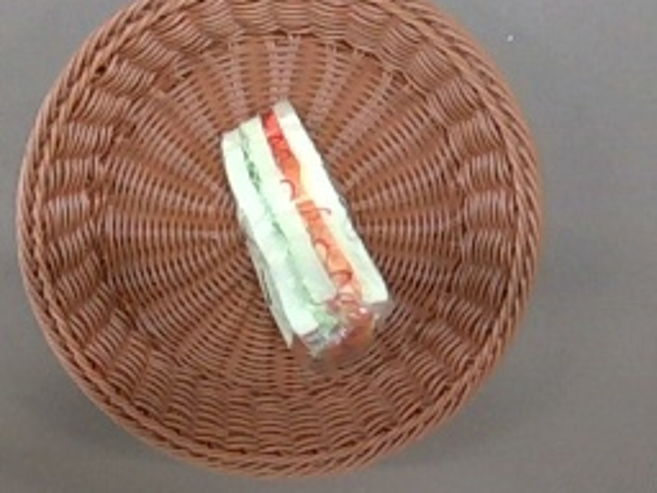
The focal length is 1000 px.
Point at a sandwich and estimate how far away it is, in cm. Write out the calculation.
Location: (301, 234)
Edge pixels: (251, 253), (343, 206)
Size in the image = √((343 − 251)² + (253 − 206)²) = 103 px
Actual size ≈ 5.3 cm
Distance from the camera = focal length × actual size / size in the image = 1000 × 5.3 / 103 = 51.5 cm
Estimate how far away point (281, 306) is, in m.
0.505
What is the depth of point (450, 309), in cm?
59.1
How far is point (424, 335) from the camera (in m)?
0.600
